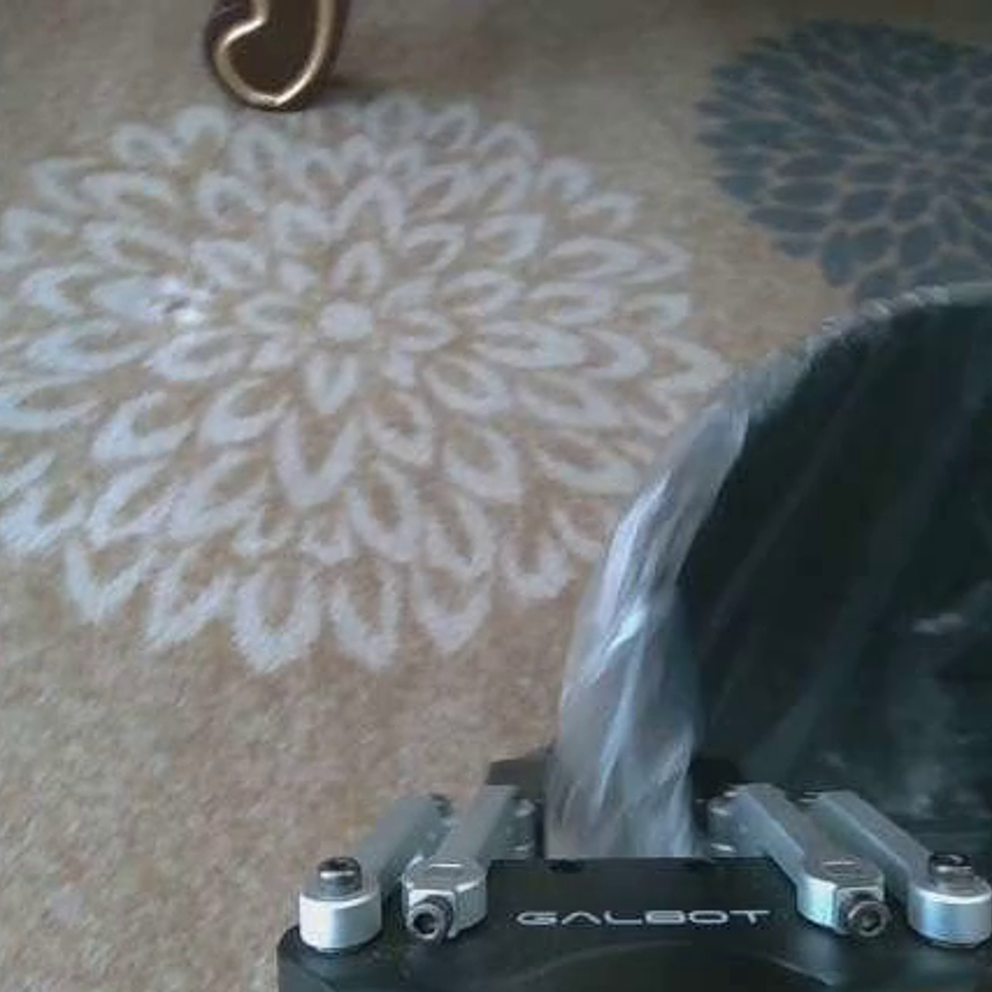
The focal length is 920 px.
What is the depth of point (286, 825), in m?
0.39
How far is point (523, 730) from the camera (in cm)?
43.1
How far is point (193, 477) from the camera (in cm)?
47.0
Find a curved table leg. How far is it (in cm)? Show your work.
Position in the image: (270, 47)
Edge pixels: (207, 55), (335, 55)
Apparent size = 335 - 207 = 128 px
Physical size ≈ 8.3 cm
Distance = focal length · physical size / apparent size = 920 · 8.3 / 128 = 59.7 cm
